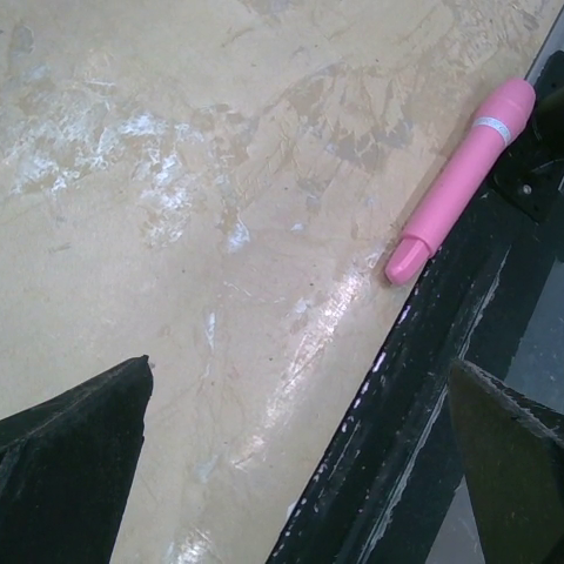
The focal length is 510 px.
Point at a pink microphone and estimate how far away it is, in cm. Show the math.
Pixel: (503, 112)
Edges: (443, 170), (474, 193)
Apparent span = √((474 - 443)² + (193 - 170)²) = 39 px
True span ≈ 3.3 cm
Distance = focal length × true span / apparent span = 510 × 3.3 / 39 = 43.2 cm
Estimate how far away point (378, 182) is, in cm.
42.5
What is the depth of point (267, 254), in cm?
37.4
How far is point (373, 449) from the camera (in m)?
0.378
